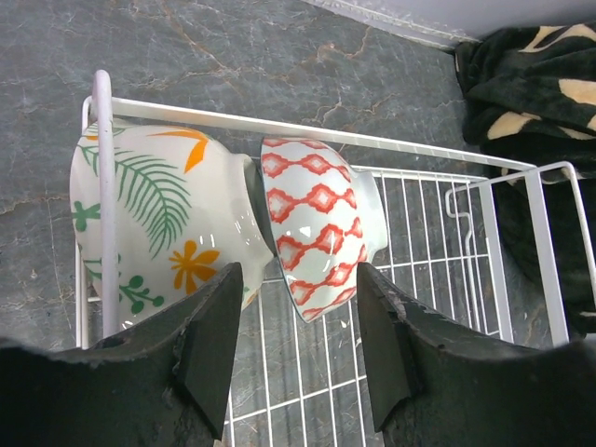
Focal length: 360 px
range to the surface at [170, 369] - 6.7 cm
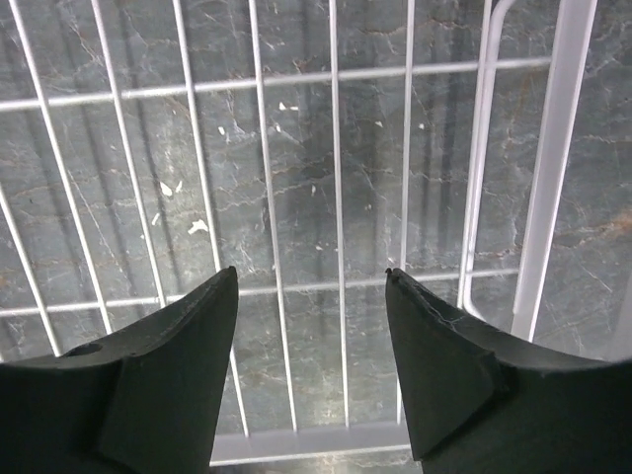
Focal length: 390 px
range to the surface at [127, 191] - 19.6 cm
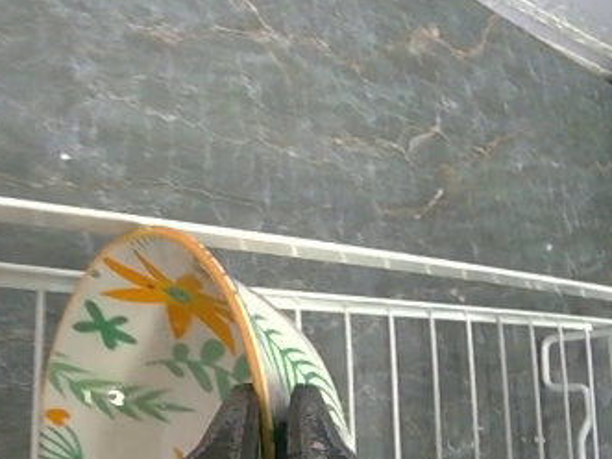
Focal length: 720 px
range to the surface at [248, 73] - 36.5 cm
